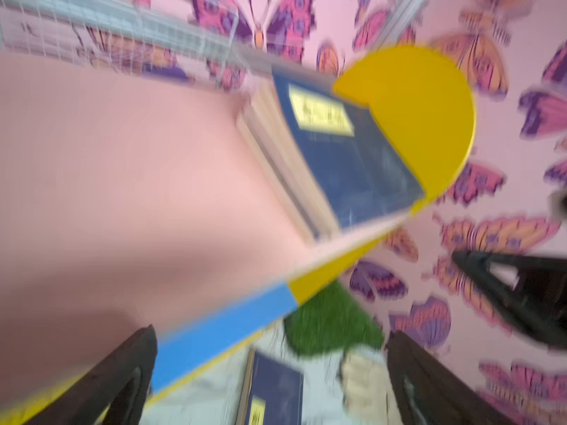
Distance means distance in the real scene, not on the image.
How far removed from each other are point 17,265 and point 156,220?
0.054 metres

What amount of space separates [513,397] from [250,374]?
55.9 centimetres

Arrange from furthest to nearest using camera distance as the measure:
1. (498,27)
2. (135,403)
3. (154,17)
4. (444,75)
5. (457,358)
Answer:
(457,358)
(498,27)
(154,17)
(444,75)
(135,403)

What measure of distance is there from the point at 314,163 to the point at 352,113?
0.373 feet

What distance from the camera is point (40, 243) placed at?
94mm

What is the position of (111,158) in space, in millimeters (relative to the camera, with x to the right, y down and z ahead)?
(-100, -29, 133)

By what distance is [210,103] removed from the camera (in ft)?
0.718

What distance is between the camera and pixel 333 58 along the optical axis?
557 mm

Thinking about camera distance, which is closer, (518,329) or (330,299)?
(518,329)

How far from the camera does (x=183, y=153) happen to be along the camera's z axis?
0.543ft

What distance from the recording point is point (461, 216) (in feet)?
1.838

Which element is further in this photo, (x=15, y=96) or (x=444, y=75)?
(x=444, y=75)

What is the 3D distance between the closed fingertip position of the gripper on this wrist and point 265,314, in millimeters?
349

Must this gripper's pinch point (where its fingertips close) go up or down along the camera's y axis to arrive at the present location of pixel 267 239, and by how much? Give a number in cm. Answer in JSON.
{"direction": "up", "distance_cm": 3.2}

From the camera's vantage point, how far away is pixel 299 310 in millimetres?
621

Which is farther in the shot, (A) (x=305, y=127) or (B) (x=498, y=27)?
(B) (x=498, y=27)

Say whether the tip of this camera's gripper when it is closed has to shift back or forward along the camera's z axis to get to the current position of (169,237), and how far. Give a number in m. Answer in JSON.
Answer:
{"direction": "forward", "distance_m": 0.029}

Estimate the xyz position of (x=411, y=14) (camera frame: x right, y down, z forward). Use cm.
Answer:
(29.2, -42.3, 55.1)

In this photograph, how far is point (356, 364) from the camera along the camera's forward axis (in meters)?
0.620

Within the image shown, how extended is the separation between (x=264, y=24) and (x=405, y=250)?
23.36 inches

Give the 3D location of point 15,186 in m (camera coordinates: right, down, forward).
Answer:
(-0.120, -0.011, 0.100)

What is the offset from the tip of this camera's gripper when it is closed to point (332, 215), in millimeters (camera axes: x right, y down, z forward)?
(37, -47, 67)

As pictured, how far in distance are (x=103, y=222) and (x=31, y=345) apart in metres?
0.051

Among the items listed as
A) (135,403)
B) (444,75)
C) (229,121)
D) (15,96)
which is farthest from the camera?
(444,75)

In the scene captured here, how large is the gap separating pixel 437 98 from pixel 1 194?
0.350 metres

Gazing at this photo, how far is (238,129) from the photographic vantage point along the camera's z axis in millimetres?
218

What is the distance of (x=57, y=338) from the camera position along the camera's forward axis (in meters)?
0.082
